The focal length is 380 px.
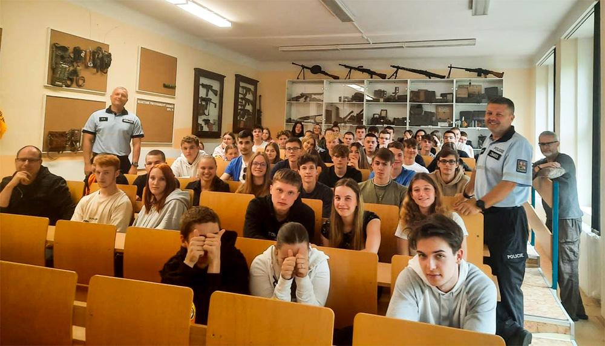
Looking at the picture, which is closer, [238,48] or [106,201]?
[106,201]

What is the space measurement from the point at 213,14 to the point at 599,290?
582 centimetres

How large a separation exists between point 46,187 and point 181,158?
155cm

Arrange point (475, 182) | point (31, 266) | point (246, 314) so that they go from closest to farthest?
point (246, 314) < point (31, 266) < point (475, 182)

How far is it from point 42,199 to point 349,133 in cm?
429

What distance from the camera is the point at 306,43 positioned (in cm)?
757

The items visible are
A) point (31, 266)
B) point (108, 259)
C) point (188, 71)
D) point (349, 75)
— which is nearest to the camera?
point (31, 266)

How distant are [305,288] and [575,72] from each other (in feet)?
16.8

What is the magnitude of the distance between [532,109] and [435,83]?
6.52 ft

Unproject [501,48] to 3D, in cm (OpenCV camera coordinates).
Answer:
(381, -238, 736)

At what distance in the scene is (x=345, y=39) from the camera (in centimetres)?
716

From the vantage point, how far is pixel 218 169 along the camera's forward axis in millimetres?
5145

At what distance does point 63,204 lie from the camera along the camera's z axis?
331cm

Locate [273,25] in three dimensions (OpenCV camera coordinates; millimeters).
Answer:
(-489, -2463, 6410)

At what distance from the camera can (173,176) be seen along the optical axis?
9.64 feet

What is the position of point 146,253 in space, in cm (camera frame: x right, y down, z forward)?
(-92, 47, 226)

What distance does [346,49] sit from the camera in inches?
305

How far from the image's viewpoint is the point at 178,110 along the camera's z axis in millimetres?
6891

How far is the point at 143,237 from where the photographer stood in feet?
7.47

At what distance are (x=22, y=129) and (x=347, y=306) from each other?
4282mm

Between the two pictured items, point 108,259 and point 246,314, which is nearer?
point 246,314

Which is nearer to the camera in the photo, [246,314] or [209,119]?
[246,314]

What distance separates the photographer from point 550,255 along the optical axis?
323 cm
